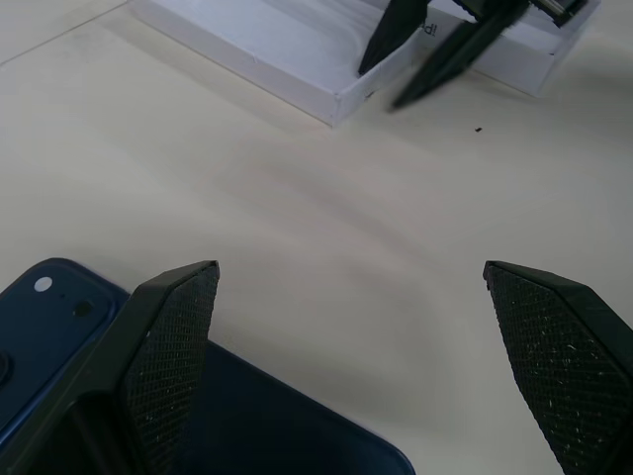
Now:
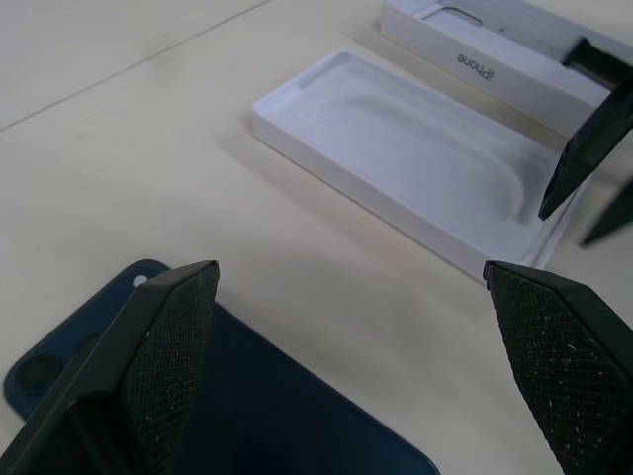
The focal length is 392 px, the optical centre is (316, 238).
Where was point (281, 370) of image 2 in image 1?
[220, 369]
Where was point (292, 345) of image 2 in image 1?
[233, 339]
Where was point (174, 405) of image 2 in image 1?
on the gripper
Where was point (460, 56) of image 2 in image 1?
hidden
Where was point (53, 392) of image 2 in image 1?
on the gripper
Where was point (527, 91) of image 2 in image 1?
hidden
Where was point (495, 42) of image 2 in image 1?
out of view
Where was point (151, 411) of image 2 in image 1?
on the gripper
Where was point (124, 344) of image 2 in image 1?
on the gripper
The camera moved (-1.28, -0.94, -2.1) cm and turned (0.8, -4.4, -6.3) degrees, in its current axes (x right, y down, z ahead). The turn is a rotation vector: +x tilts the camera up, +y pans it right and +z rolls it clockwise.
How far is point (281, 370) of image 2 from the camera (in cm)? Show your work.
Same point in image 1: (220, 369)
Lens distortion: small
With the camera's turn undone = (220, 369) rotated by (-0.8, 4.4, 6.3) degrees = (237, 363)
Shift in x = 237 - 281 = -44 px
Pixels from centre = 237 - 316 = -79 px
Depth = (focal length · move right - pixels from centre · move ahead) / shift = (392 · (-1.28) - (-79) · (-2.1)) / (-44) = (-501.76 - 165.9) / (-44) = -667.66 / (-44) = 15.2 cm
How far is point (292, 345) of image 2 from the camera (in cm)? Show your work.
Same point in image 1: (233, 339)
Lens distortion: small
With the camera's turn undone = (233, 339) rotated by (-0.8, 4.4, 6.3) degrees = (253, 335)
Shift in x = 253 - 292 = -39 px
Pixels from centre = 253 - 316 = -63 px
Depth = (focal length · move right - pixels from centre · move ahead) / shift = (392 · (-1.28) - (-63) · (-2.1)) / (-39) = (-501.76 - 132.3) / (-39) = -634.06 / (-39) = 16.3 cm
